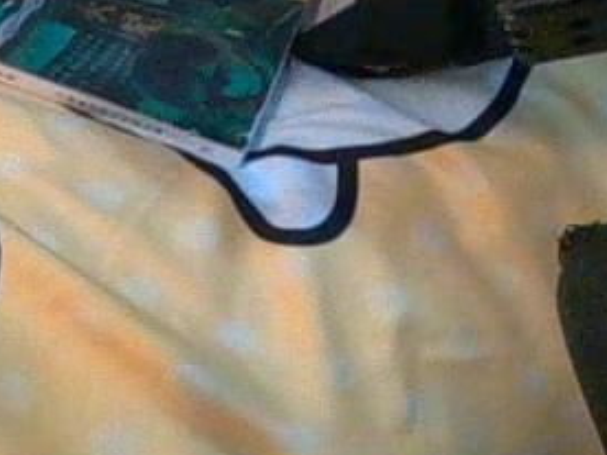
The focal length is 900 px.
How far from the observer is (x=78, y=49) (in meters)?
0.272

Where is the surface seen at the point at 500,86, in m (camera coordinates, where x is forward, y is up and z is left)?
(0.293, 0.045, -0.062)

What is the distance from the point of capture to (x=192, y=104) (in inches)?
10.58

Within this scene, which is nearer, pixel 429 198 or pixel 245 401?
pixel 245 401

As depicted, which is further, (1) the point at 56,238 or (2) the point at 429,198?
(2) the point at 429,198

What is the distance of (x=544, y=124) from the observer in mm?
294

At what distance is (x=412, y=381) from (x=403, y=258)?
0.113 ft

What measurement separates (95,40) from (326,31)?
73 mm

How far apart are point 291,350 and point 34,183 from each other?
0.082 metres

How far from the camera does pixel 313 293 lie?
0.803 ft

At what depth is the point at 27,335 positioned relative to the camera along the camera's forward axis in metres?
0.208

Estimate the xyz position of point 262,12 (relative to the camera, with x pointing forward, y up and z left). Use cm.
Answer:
(28.9, 7.0, 1.4)

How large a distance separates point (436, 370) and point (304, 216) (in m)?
0.057

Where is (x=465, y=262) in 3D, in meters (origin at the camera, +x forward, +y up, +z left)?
(0.271, -0.010, -0.047)

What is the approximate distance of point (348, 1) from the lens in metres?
0.300

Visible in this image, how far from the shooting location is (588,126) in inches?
11.80

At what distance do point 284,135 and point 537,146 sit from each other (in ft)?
0.271

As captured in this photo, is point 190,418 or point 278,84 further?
point 278,84

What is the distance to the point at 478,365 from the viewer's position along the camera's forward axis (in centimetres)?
26.9

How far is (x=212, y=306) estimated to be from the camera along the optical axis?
0.233m

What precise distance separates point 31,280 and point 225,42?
0.348 feet
